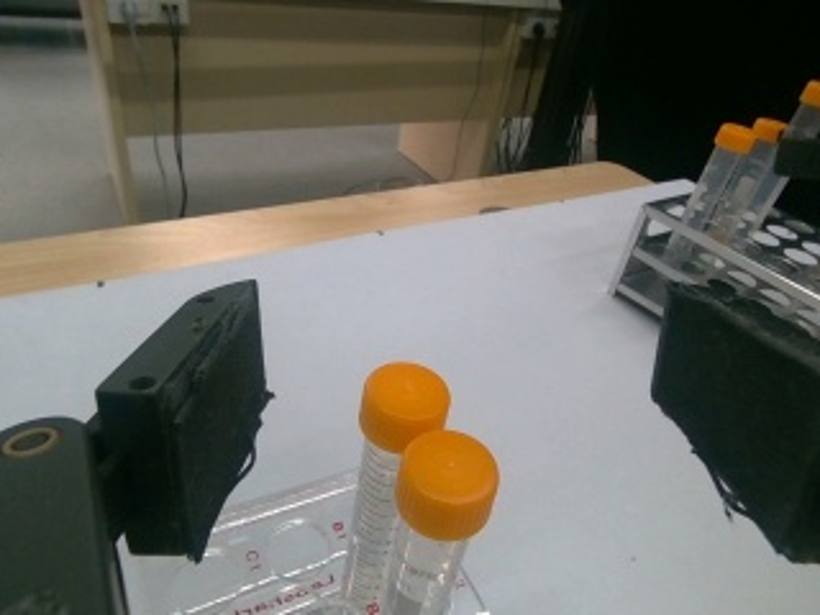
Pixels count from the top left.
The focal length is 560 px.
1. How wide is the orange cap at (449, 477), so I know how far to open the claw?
0.8 inches or so.
